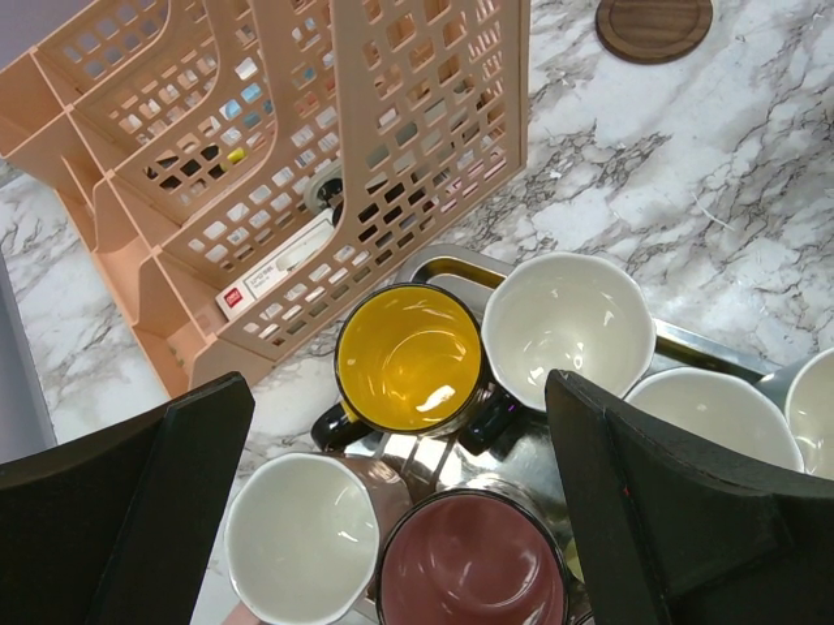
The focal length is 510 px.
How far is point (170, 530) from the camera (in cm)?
10.2
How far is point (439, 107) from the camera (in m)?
0.282
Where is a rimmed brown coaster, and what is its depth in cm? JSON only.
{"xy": [644, 31], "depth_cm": 41.2}
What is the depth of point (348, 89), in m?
0.230
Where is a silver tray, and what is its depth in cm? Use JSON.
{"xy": [433, 465], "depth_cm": 35.8}
